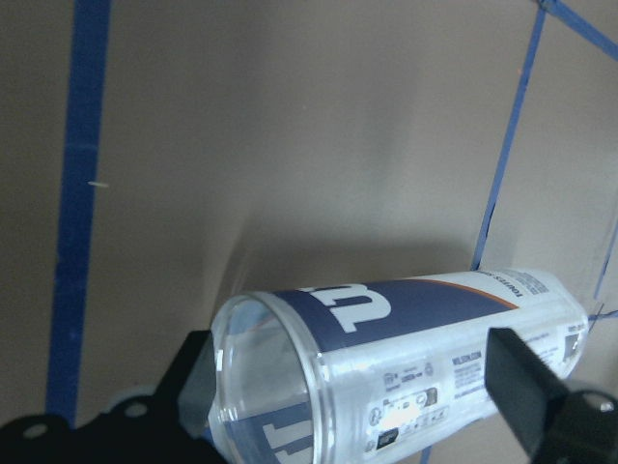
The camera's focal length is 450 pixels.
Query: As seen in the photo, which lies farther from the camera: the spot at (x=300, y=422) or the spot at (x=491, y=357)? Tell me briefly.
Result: It would be the spot at (x=300, y=422).
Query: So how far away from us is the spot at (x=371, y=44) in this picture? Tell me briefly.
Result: Roughly 0.200 m from the viewpoint.
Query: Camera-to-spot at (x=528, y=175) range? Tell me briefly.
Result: Its depth is about 0.312 m.
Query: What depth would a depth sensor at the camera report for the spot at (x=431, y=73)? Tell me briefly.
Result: Estimated at 0.227 m.
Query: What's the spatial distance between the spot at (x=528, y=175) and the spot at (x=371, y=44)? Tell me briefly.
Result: The distance is about 0.172 m.
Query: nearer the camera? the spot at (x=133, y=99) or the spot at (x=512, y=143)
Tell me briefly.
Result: The spot at (x=133, y=99) sits closer.
